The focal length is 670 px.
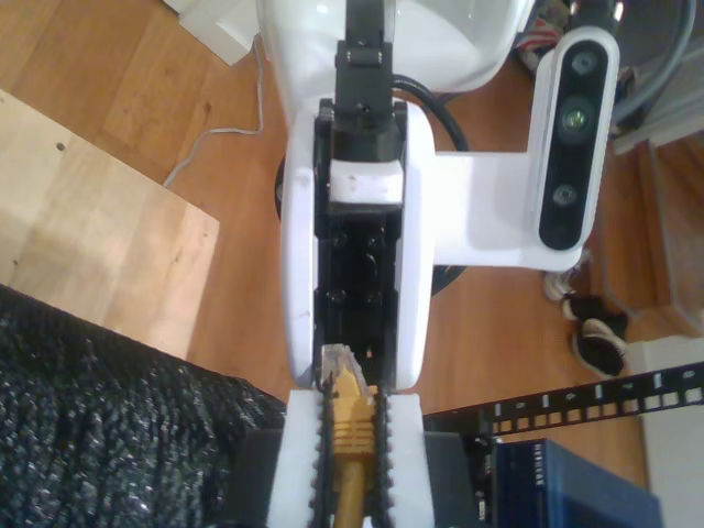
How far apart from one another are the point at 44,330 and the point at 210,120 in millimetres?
1561

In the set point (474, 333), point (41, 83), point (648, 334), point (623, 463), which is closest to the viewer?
point (41, 83)

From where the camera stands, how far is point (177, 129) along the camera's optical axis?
1.851 metres

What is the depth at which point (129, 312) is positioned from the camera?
644 millimetres

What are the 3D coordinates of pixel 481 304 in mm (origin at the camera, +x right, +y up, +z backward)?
(488, -172, -2704)

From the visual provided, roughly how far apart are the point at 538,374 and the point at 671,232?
130.5 cm

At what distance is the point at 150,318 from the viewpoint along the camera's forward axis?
0.658 m

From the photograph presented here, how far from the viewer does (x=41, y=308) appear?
0.485m

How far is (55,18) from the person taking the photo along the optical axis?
1.657 m

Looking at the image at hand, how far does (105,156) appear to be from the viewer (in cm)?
68.1

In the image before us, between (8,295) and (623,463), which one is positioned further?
(623,463)

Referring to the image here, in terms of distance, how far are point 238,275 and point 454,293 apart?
40.52 inches

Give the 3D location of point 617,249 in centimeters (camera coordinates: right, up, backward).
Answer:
(132.2, 6.4, -346.1)

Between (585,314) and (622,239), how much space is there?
0.551 m

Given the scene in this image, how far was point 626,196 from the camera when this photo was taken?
380.2 cm

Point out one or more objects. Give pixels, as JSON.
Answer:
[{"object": "cable", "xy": [352, 424]}]

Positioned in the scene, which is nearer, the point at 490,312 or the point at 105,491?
the point at 105,491

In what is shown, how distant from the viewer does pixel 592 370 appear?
324.6 centimetres
